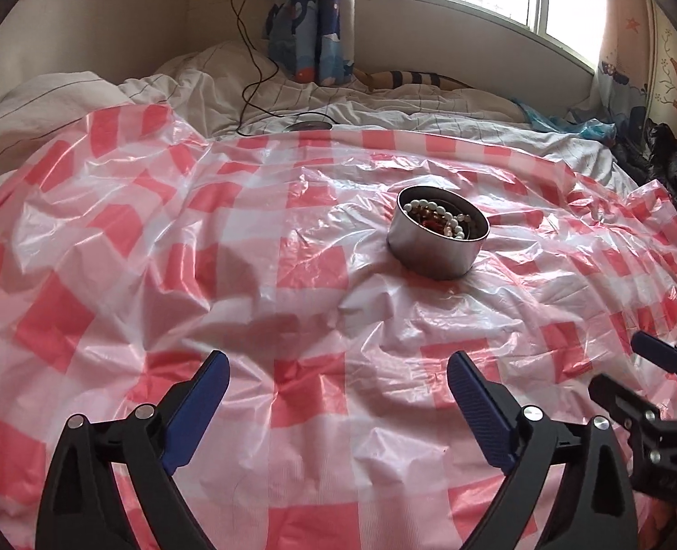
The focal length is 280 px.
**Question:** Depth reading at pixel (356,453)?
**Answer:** 5.4 inches

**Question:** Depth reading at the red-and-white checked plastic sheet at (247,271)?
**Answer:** 8.6 inches

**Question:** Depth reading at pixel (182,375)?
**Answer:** 6.7 inches

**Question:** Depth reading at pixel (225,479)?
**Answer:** 4.7 inches

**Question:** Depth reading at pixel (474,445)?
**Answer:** 5.6 inches

